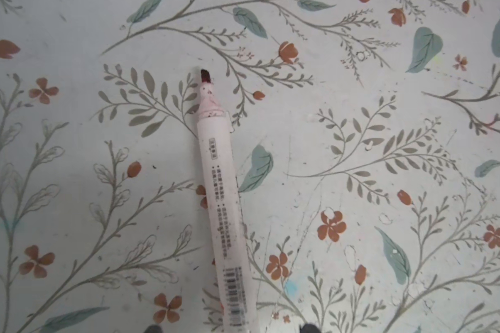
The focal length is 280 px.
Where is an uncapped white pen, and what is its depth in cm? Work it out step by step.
Location: (224, 215)
Opposite edges: (209, 219), (241, 214)
Size in the image = √((241 − 209)² + (219 − 214)²) = 32 px
Physical size ≈ 1.5 cm
Distance = focal length × physical size ÷ size in the image = 280 × 1.5 ÷ 32 = 13.1 cm
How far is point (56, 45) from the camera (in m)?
0.139
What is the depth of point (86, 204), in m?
0.134
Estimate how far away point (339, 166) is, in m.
0.156
